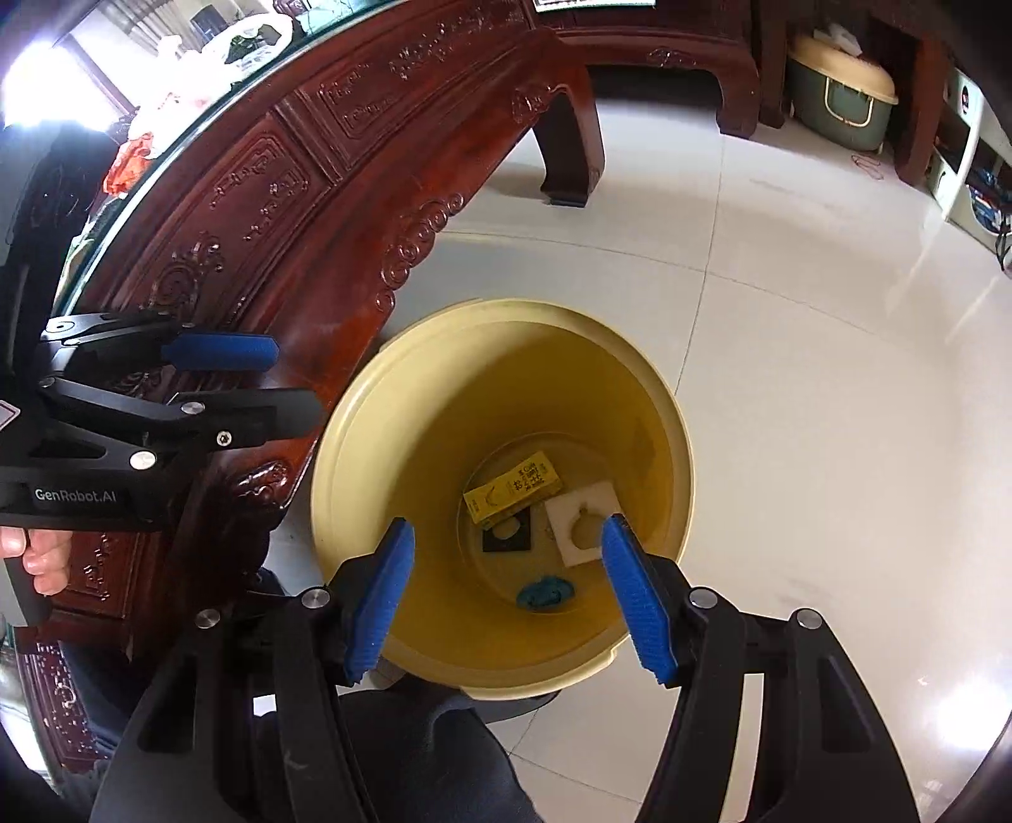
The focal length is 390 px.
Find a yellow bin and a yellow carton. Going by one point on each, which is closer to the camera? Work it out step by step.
Yellow bin: at (486, 384), depth ≈ 39.7 cm
Yellow carton: at (532, 481), depth ≈ 47.2 cm
Depths: 39.7 < 47.2
Answer: yellow bin
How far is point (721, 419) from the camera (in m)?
0.47
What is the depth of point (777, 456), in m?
0.43
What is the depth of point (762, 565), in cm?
39.5
